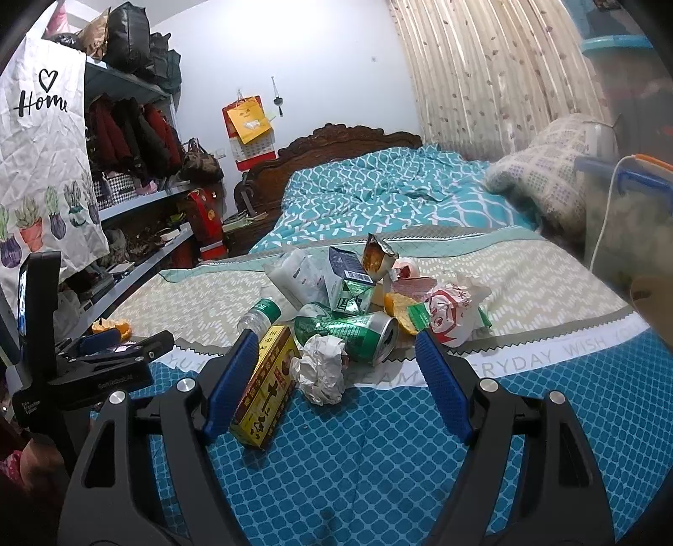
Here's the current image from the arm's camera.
hey which is further back, pixel (x=275, y=154) or pixel (x=378, y=490) Answer: Pixel (x=275, y=154).
Estimate depth: pixel (x=337, y=127). (in metres) Answer: 2.07 m.
Need to know if pixel (x=268, y=300) is further from the camera than pixel (x=455, y=165). Yes or no? Answer: No.
